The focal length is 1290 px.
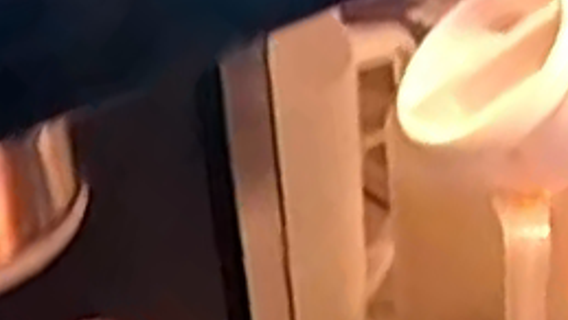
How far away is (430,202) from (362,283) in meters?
0.207

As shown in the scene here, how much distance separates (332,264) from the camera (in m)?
0.862

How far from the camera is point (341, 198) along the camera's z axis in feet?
2.747

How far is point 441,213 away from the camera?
66.8cm

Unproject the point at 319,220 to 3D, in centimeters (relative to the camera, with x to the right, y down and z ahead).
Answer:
(2.3, 4.0, 84.9)

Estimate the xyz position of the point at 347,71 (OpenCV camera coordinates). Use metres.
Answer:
(0.038, -0.053, 0.777)

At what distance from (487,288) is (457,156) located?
3.72 inches

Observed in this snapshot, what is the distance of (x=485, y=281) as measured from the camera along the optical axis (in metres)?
0.688

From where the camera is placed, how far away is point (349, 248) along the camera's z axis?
33.65 inches

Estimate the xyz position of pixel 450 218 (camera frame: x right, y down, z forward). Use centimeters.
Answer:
(8.7, 3.0, 66.6)

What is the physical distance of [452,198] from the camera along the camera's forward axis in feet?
2.151

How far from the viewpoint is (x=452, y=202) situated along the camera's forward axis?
25.90 inches

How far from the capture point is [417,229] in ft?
2.259

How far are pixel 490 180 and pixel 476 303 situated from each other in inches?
3.86

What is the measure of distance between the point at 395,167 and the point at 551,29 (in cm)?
10.7

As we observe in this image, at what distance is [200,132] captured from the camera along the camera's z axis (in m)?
0.612
